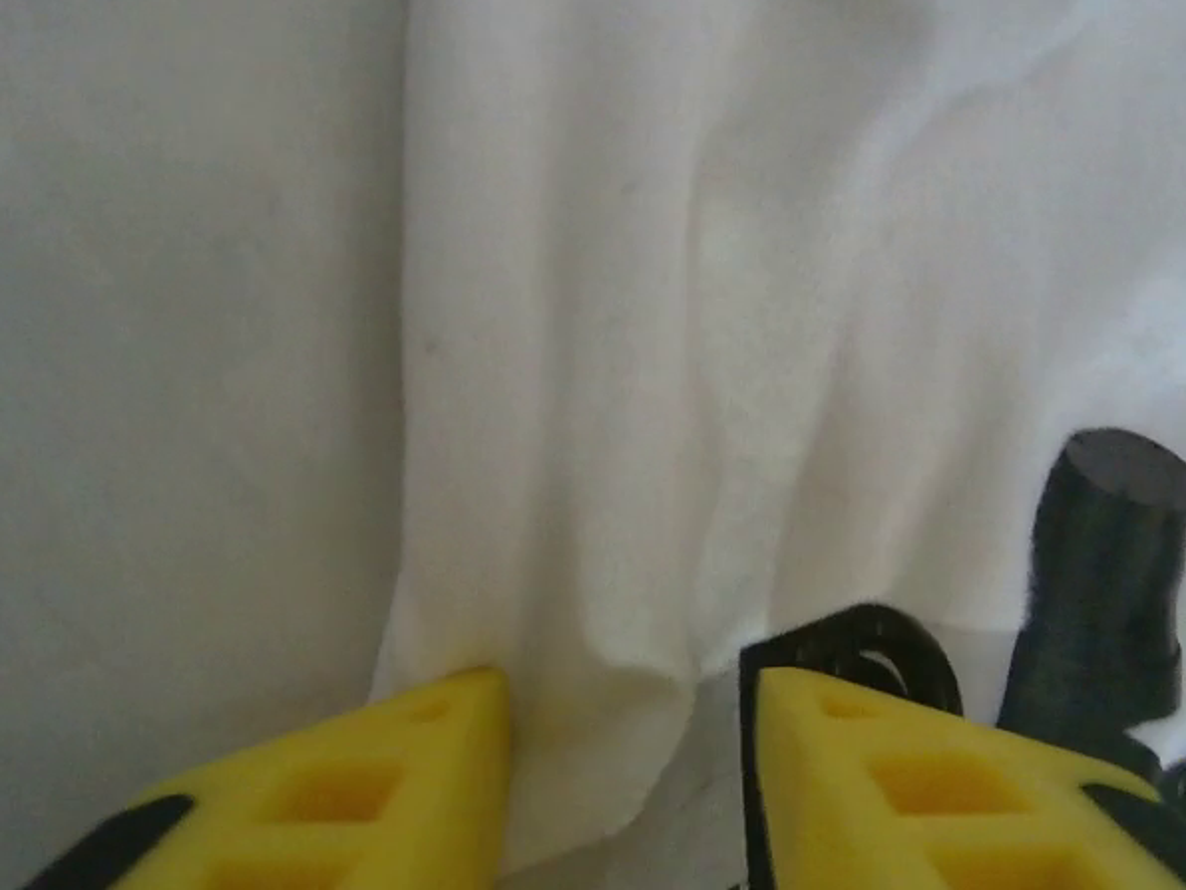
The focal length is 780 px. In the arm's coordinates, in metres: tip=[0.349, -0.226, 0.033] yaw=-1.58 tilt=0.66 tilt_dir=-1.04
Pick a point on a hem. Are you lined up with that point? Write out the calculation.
Hem: at (599, 733)
Where the gripper would land, going straight down: (621, 702)
Offset right in the picture ≈ -0.002 m
Offset up in the picture ≈ -0.005 m
Picture right, in the arm's axes = (cos(yaw), sin(yaw)) = (cos(-1.58), sin(-1.58)) = (-0.009, -1.000)
Picture up, in the arm's axes = (-sin(yaw), cos(yaw)) = (1.000, -0.009)
Move = offset right × picture right + offset up × picture up = -0.002 × (-0.009, -1.000) + (-0.005) × (1.000, -0.009) = (-0.005, 0.002) m
Goal = tip + move = (0.349, -0.226) + (-0.005, 0.002) = (0.344, -0.224) m
Distance to move = √((-0.005)² + 0.002²) = 0.005 m
Lined up (within 0.02 m)? 0.005 < 0.02, so yes
